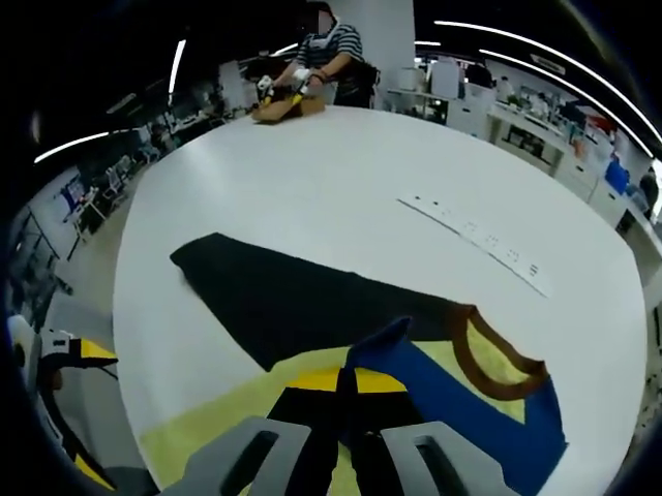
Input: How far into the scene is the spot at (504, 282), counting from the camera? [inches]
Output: 9.3
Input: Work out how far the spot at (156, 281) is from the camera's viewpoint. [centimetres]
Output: 28.2
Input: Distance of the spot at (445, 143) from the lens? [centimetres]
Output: 55.0
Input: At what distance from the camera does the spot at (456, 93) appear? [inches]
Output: 54.3
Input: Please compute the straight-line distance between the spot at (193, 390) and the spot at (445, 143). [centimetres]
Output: 80.5
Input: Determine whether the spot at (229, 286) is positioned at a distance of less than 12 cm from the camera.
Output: no
